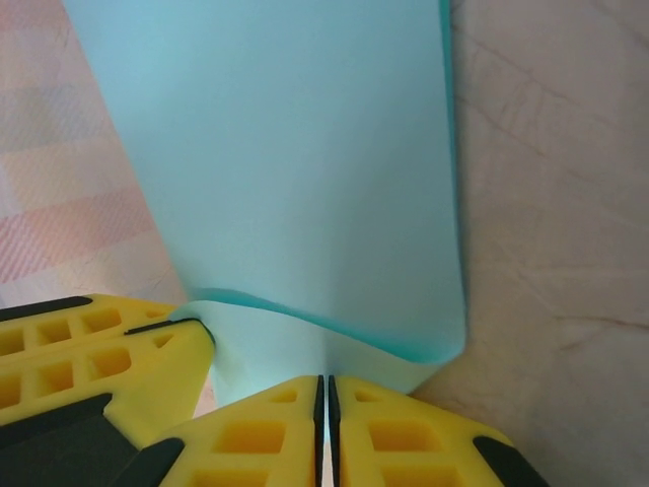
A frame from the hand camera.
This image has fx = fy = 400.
Prompt: How far does pixel (17, 325) lie from the point of view of this shot in centimeters?
Response: 11.4 centimeters

Prompt: Let me know the depth of pixel (179, 277). Answer in centimeters.
Response: 13.3 centimeters

Prompt: What's the depth to pixel (466, 358) in centimeters?
Response: 7.0 centimeters

Prompt: Using depth, how far is pixel (572, 416) from pixel (213, 405) in centimeters?
Response: 13.0 centimeters

